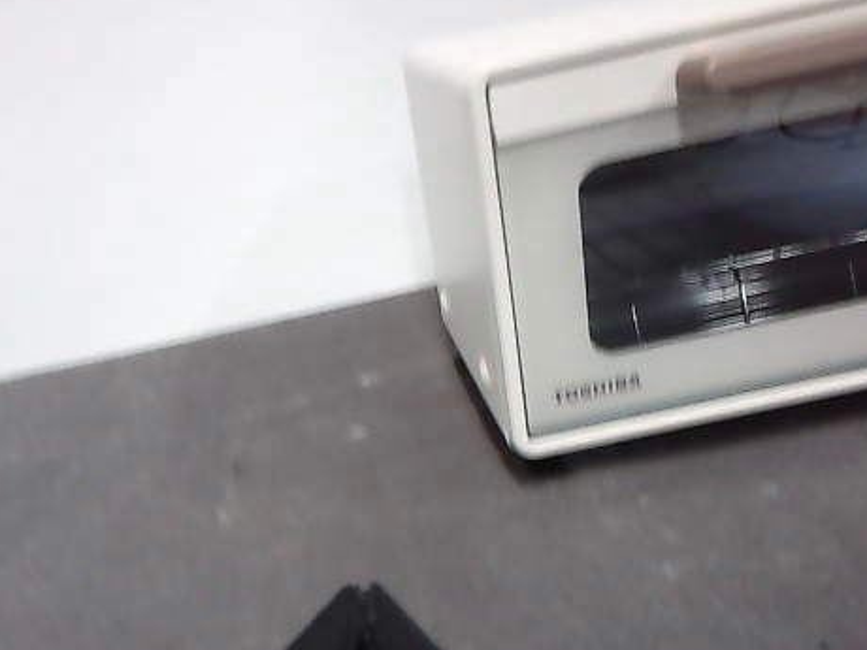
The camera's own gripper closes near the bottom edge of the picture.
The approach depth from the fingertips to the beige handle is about 23.8 cm.
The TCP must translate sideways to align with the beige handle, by 14.8 cm to the right.
